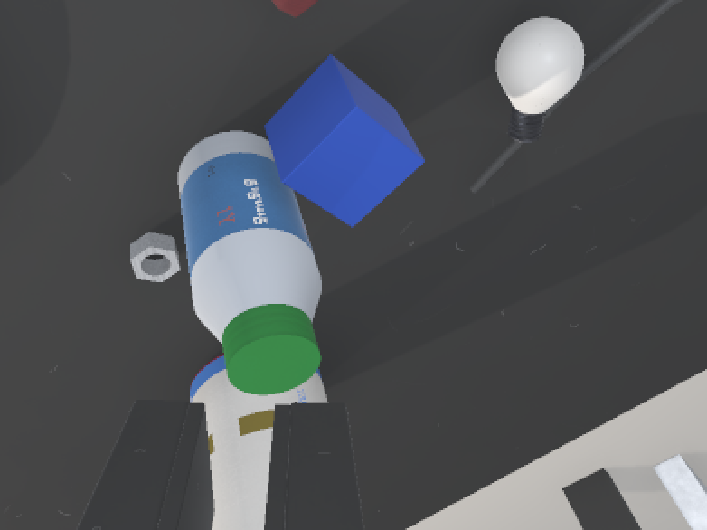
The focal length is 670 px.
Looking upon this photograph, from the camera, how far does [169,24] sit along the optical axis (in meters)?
0.228

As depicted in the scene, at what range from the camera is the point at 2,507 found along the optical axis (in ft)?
1.319

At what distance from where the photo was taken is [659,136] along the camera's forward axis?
1.074ft

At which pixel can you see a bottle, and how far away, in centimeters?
(250, 263), 21.3 centimeters

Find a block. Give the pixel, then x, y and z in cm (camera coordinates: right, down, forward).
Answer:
(340,143), at (-0.5, -4.2, 23.4)

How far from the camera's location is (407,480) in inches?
20.20

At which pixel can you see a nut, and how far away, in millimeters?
(154, 266), 294 millimeters

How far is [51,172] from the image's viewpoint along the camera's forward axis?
0.254 m

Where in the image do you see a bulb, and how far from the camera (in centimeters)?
(537, 71), 24.7 centimeters

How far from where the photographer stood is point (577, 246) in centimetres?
36.9

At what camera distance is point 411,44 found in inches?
10.16

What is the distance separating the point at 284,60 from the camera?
0.248 meters
